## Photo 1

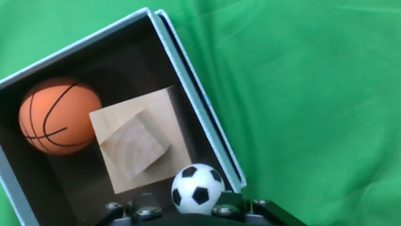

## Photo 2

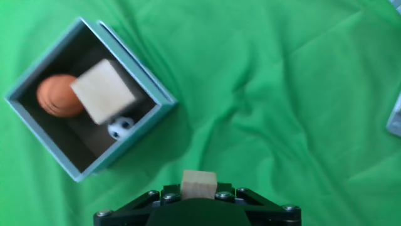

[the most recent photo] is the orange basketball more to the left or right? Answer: left
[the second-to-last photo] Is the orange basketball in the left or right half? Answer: left
